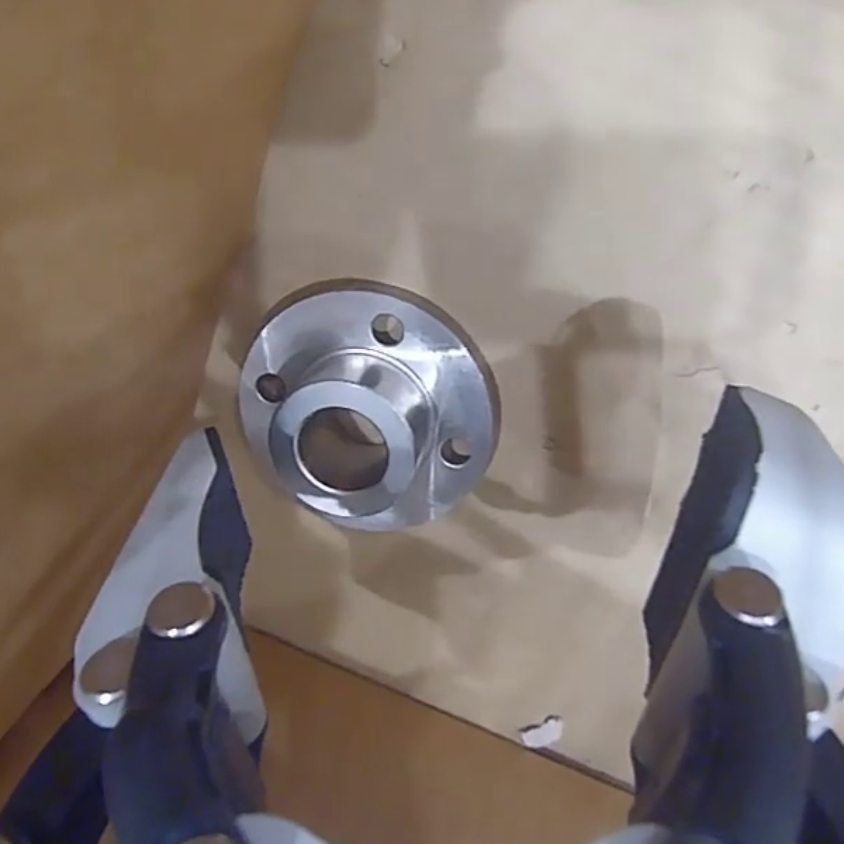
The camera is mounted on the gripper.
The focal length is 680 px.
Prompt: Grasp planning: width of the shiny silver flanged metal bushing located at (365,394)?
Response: 0.056 m

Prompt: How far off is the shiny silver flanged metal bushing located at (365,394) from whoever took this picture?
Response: 0.134 m

